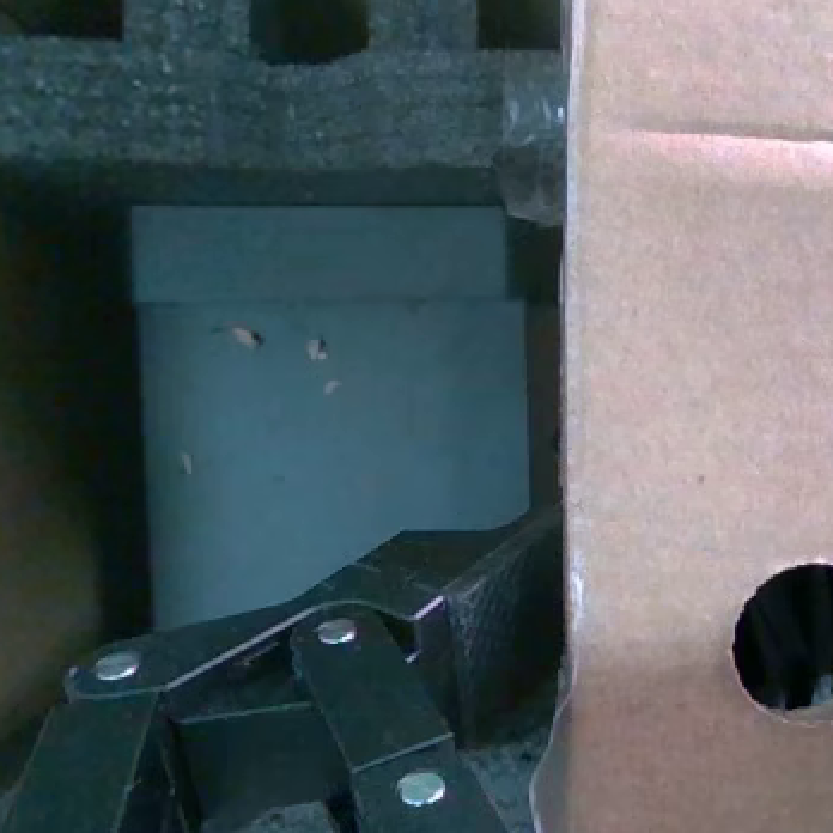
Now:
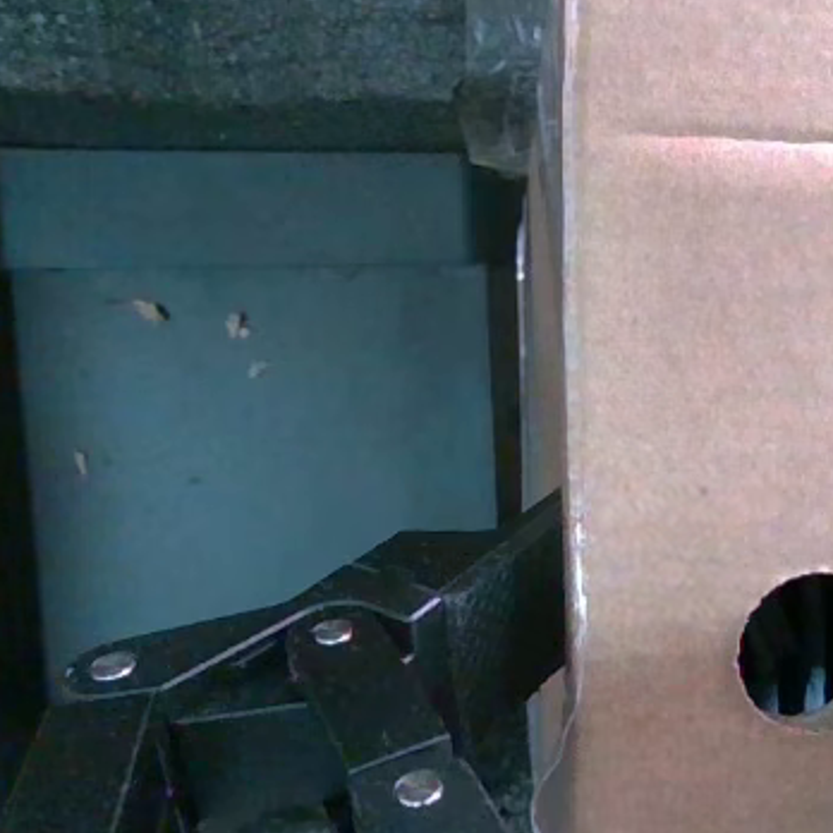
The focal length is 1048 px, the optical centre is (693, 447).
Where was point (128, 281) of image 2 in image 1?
[230, 313]
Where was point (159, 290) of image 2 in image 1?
[255, 320]
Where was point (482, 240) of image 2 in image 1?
[521, 280]
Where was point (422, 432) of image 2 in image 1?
[468, 442]
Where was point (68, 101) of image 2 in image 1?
[192, 170]
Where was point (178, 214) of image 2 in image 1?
[272, 257]
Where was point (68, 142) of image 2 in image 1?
[188, 200]
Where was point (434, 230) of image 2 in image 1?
[481, 272]
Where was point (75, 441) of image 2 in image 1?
[183, 444]
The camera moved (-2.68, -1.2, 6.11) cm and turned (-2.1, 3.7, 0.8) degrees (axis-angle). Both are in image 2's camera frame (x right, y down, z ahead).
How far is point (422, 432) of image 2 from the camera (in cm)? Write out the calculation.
In image 1: (468, 442)
Lens distortion: small
With the camera's turn undone = (468, 442) rotated by (2.1, -3.7, -0.8) degrees = (396, 407)
Shift in x = 396 - 422 = -26 px
Pixels from centre = 396 - 693 = -297 px
Depth = (focal length * move right - pixels from centre * move ahead) / shift = (1048 * (-2.68) - (-297) * 6.11) / (-26) = (-2808.64 - (-1814.67)) / (-26) = -993.97 / (-26) = 38.2 cm
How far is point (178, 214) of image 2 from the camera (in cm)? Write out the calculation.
In image 1: (272, 257)
Lens distortion: small
With the camera's turn undone = (272, 257) rotated by (2.1, -3.7, -0.8) degrees = (185, 218)
Shift in x = 185 - 178 = 7 px, too small to triangulate
Depth: about 35.4 cm
